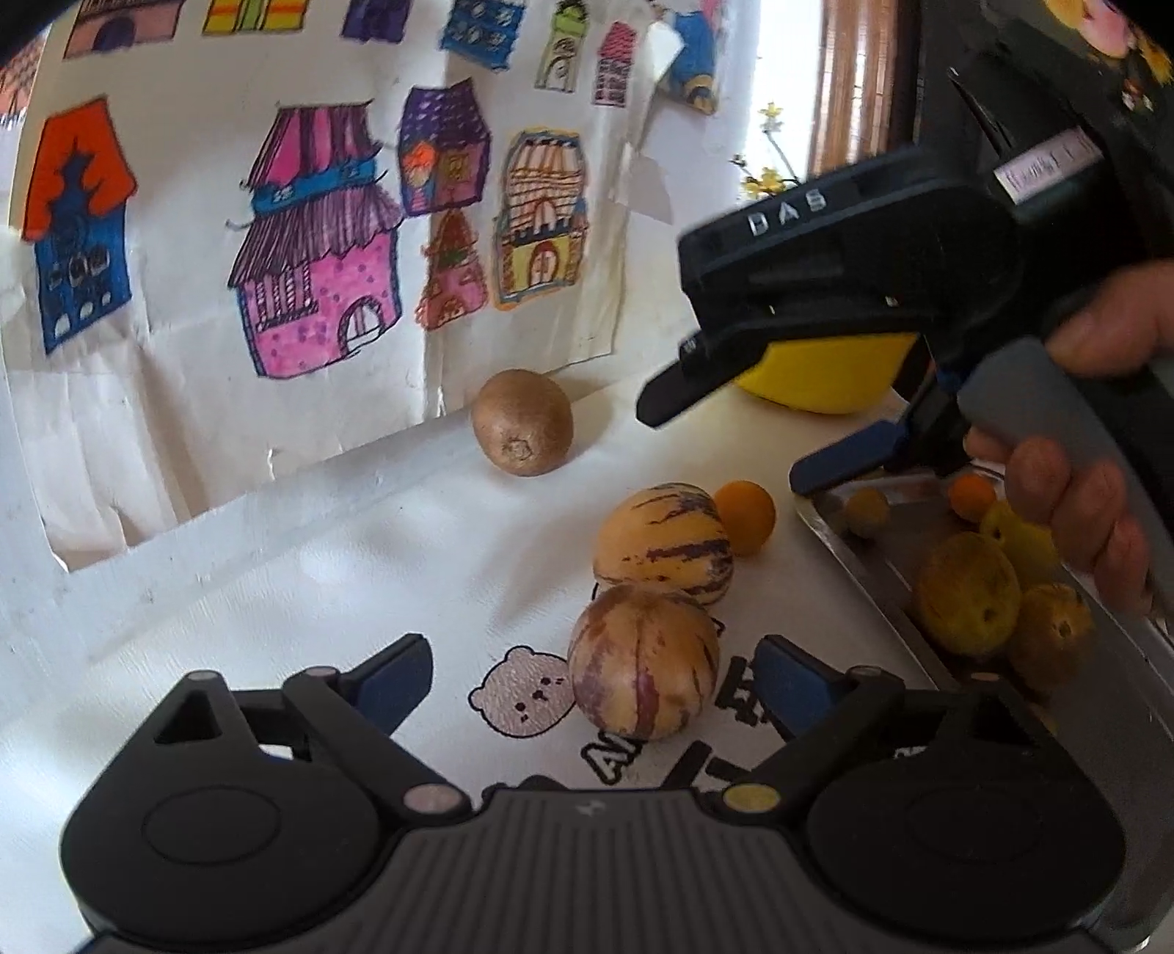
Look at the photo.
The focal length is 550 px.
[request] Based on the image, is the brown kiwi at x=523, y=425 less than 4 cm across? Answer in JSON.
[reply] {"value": false}
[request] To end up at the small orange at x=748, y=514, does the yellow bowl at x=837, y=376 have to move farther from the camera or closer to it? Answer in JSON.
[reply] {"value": "closer"}
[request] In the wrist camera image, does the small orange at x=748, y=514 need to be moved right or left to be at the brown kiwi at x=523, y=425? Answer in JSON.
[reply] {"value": "left"}
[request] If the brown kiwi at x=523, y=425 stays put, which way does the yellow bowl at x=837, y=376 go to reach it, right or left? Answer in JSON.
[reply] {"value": "left"}
